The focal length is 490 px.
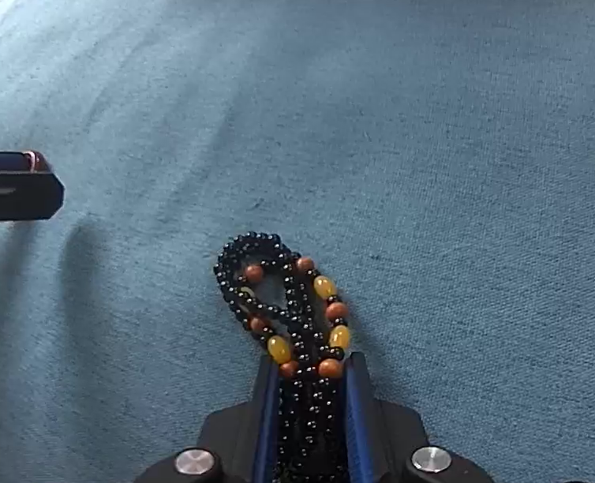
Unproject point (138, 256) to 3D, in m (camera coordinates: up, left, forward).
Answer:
(-0.005, 0.056, 0.164)

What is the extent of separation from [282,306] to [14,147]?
17.8 cm

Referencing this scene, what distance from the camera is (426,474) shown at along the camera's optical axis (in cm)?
7.2

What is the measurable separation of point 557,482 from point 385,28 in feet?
0.56

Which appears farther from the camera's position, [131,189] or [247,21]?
[247,21]

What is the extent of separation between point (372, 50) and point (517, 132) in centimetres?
6.6

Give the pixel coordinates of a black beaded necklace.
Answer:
(291, 308)

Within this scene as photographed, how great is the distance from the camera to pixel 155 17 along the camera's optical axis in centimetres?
23.3

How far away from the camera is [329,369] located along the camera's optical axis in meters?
0.12

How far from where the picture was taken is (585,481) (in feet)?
0.31

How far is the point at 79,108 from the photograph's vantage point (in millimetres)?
215

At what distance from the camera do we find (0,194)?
15.1 cm

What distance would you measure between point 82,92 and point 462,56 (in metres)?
0.18

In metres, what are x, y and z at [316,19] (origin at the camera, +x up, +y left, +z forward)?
(0.096, -0.008, 0.194)

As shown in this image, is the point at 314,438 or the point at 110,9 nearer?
the point at 314,438

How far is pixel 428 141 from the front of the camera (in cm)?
15.1

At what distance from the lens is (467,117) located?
151 millimetres

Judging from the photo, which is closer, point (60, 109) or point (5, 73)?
point (60, 109)
